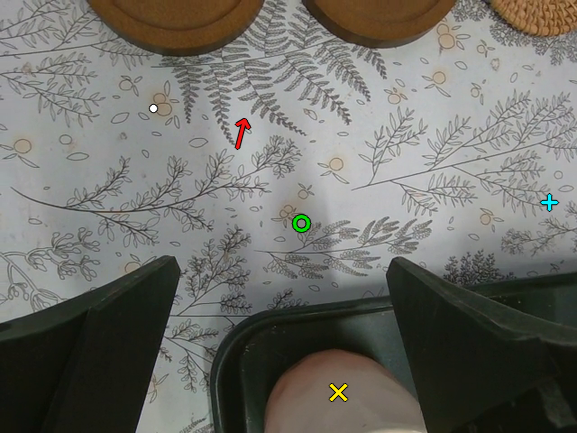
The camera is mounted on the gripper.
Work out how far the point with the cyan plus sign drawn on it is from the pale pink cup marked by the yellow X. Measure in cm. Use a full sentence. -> The estimated distance from the pale pink cup marked by the yellow X to the point with the cyan plus sign drawn on it is 19.6 cm.
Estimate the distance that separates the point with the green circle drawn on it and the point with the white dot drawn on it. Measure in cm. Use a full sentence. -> The direct distance between the point with the green circle drawn on it and the point with the white dot drawn on it works out to 10.8 cm.
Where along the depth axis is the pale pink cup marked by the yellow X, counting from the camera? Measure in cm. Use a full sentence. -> Relative to the camera, the pale pink cup marked by the yellow X sits at a depth of 15.8 cm.
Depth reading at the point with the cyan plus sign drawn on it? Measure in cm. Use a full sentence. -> In camera coordinates, the point with the cyan plus sign drawn on it has a depth of 23.6 cm.
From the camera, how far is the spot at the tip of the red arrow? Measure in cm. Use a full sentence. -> The spot at the tip of the red arrow sits 20.6 cm from the camera.
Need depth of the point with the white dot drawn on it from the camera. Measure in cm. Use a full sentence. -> Relative to the camera, the point with the white dot drawn on it sits at a depth of 19.9 cm.
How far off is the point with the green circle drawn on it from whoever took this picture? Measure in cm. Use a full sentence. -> In camera coordinates, the point with the green circle drawn on it has a depth of 21.3 cm.
